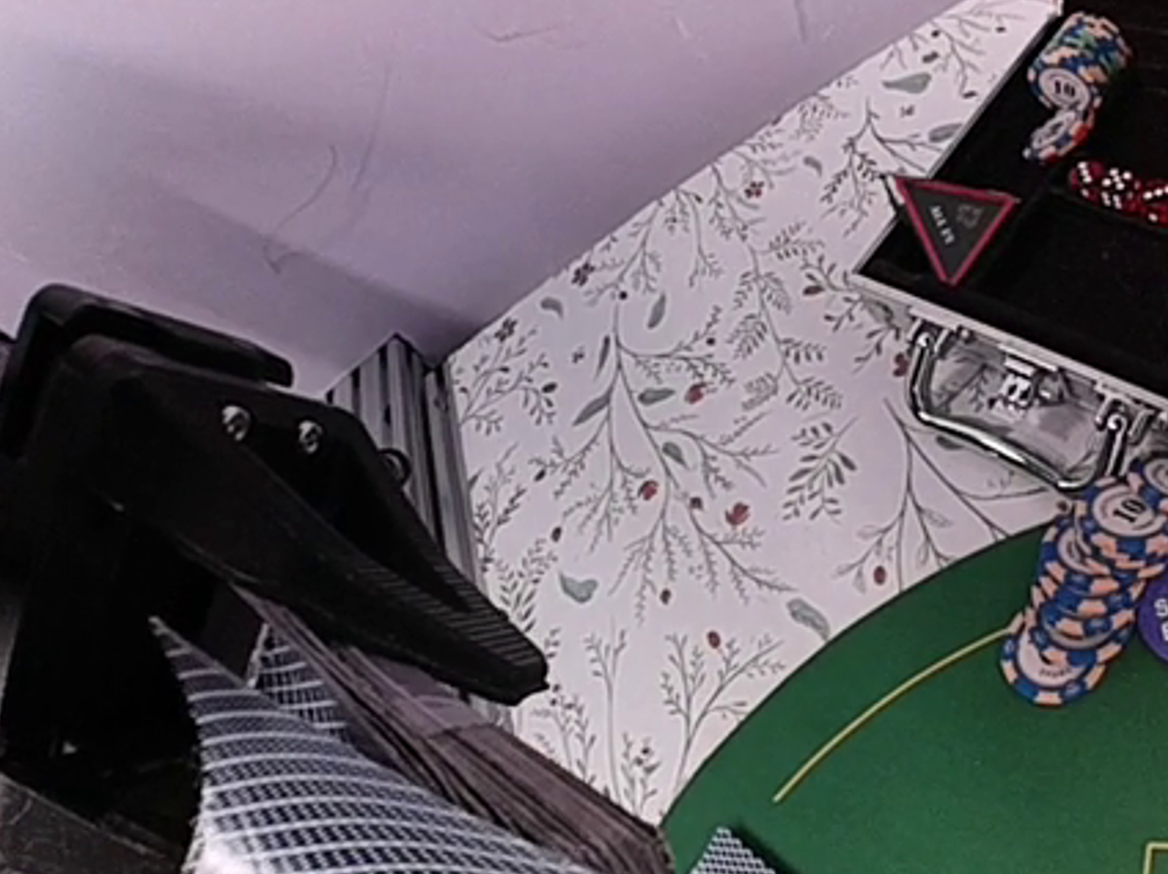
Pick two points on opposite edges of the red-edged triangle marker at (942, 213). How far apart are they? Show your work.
Actual span ≈ 5.2 cm
Endpoints: (894, 179), (986, 245)
Span in pixels = sqrt((986 - 894)^2 + (245 - 179)^2) = 113 px
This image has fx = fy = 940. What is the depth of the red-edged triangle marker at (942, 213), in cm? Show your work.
Depth = focal length * actual span / span in pixels = 940 * 5.2 / 113 = 43.3 cm
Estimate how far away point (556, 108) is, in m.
0.583
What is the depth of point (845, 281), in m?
0.461
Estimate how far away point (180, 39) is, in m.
0.467
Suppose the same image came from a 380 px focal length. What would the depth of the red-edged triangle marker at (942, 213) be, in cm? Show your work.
Depth = focal length * actual span / span in pixels = 380 * 5.2 / 113 = 17.5 cm
